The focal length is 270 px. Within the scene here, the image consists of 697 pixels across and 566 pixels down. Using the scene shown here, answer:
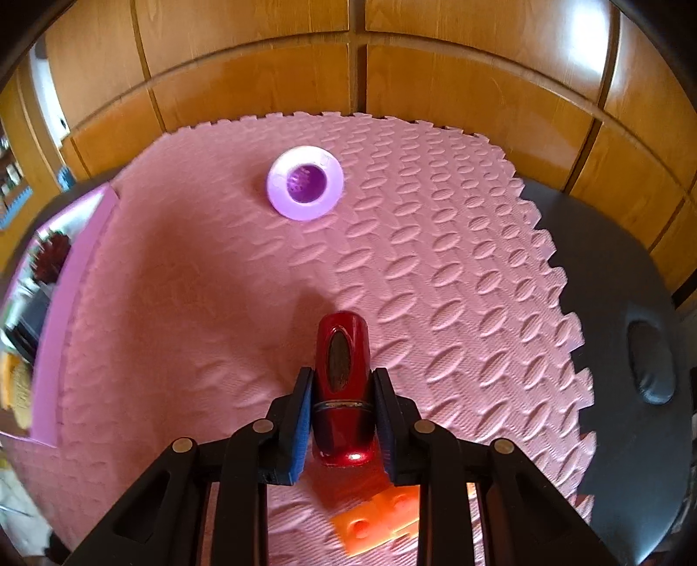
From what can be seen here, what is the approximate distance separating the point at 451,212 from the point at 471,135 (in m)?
0.237

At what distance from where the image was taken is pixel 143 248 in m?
0.187

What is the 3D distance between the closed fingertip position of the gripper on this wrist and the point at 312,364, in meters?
0.020

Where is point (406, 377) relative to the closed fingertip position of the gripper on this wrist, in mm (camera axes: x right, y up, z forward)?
(32, -2, 5)

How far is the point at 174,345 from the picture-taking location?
0.143 m

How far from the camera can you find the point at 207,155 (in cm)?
27.0

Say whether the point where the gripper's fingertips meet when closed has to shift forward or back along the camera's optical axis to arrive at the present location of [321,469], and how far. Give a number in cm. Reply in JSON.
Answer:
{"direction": "back", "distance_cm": 1.9}

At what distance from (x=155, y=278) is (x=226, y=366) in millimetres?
102

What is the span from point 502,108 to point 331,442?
0.445 metres

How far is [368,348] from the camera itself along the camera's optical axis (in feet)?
0.391

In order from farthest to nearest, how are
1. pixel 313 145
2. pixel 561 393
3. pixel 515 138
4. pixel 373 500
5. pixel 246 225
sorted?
pixel 515 138
pixel 313 145
pixel 246 225
pixel 561 393
pixel 373 500

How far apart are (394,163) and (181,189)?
0.748 ft

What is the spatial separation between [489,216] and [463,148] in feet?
0.462

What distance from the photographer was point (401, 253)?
179 millimetres

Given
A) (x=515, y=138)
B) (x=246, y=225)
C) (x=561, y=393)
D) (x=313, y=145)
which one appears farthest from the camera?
(x=515, y=138)

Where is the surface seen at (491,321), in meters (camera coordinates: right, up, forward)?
(0.094, -0.011, 0.151)

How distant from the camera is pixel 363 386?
0.105 m

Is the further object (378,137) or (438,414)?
(378,137)

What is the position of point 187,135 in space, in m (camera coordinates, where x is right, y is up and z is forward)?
(-0.257, 0.279, 0.325)

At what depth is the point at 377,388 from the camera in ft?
0.338

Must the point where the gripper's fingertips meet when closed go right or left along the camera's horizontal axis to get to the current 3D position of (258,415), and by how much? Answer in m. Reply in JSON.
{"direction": "left", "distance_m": 0.044}

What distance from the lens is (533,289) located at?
0.164 meters

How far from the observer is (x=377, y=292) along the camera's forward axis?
16.2cm

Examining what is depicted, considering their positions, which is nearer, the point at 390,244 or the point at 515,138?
the point at 390,244

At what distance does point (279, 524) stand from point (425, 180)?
28.1 cm

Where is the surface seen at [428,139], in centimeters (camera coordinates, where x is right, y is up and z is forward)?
(10.8, 20.7, 28.0)

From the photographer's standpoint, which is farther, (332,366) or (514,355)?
(514,355)
